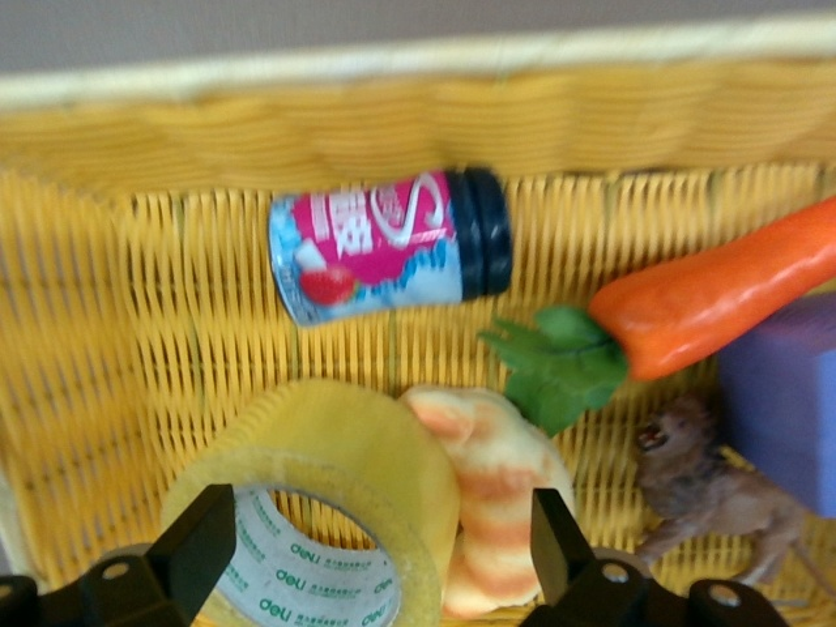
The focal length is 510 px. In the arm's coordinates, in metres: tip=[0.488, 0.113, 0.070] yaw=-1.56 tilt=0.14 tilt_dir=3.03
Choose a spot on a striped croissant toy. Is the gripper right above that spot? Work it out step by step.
Striped croissant toy: at (495, 503)
Spot straight below the gripper: (389, 483)
Offset right in the image ~ 0.040 m
Offset up in the image ~ -0.026 m
Image right, in the arm's axes = (cos(yaw), sin(yaw)) = (cos(-1.56), sin(-1.56)) = (0.011, -1.000)
Image up, in the arm's axes = (-sin(yaw), cos(yaw)) = (1.000, 0.011)
Move = offset right * image right + offset up * image up = 0.040 * (0.011, -1.000) + (-0.026) * (1.000, 0.011) = (-0.026, -0.040) m
Target = tip + move = (0.488, 0.113) + (-0.026, -0.040) = (0.462, 0.073) m
Length of the move = sqrt((-0.026)**2 + (-0.040)**2) = 0.048 m
Lined up (within 0.02 m)? 0.048 >= 0.02, so no
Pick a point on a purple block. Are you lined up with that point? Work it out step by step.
Purple block: at (789, 392)
Spot straight below the gripper: (389, 483)
Offset right in the image ~ 0.142 m
Offset up in the image ~ 0.025 m
Image right, in the arm's axes = (cos(yaw), sin(yaw)) = (cos(-1.56), sin(-1.56)) = (0.011, -1.000)
Image up, in the arm's axes = (-sin(yaw), cos(yaw)) = (1.000, 0.011)
Move = offset right * image right + offset up * image up = 0.142 * (0.011, -1.000) + 0.025 * (1.000, 0.011) = (0.027, -0.142) m
Target = tip + move = (0.488, 0.113) + (0.027, -0.142) = (0.515, -0.029) m
Length of the move = sqrt(0.027**2 + (-0.142)**2) = 0.145 m
Lined up (within 0.02 m)? 0.145 >= 0.02, so no
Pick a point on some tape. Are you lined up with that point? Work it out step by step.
Tape: at (325, 483)
Spot straight below the gripper: (389, 483)
Offset right in the image ~ -0.021 m
Offset up in the image ~ 0.003 m
Image right, in the arm's axes = (cos(yaw), sin(yaw)) = (cos(-1.56), sin(-1.56)) = (0.011, -1.000)
Image up, in the arm's axes = (-sin(yaw), cos(yaw)) = (1.000, 0.011)
Move = offset right * image right + offset up * image up = -0.021 * (0.011, -1.000) + 0.003 * (1.000, 0.011) = (0.003, 0.021) m
Target = tip + move = (0.488, 0.113) + (0.003, 0.021) = (0.491, 0.134) m
Length of the move = sqrt(0.003**2 + 0.021**2) = 0.021 m
Lined up (within 0.02 m)? 0.021 >= 0.02, so no
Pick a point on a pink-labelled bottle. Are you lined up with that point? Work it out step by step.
Pink-labelled bottle: at (392, 248)
Spot straight below the gripper: (389, 483)
Offset right in the image ~ 0.002 m
Offset up in the image ~ 0.079 m
Image right, in the arm's axes = (cos(yaw), sin(yaw)) = (cos(-1.56), sin(-1.56)) = (0.011, -1.000)
Image up, in the arm's axes = (-sin(yaw), cos(yaw)) = (1.000, 0.011)
Move = offset right * image right + offset up * image up = 0.002 * (0.011, -1.000) + 0.079 * (1.000, 0.011) = (0.079, -0.001) m
Target = tip + move = (0.488, 0.113) + (0.079, -0.001) = (0.567, 0.112) m
Length of the move = sqrt(0.079**2 + (-0.001)**2) = 0.079 m
Lined up (within 0.02 m)? 0.079 >= 0.02, so no
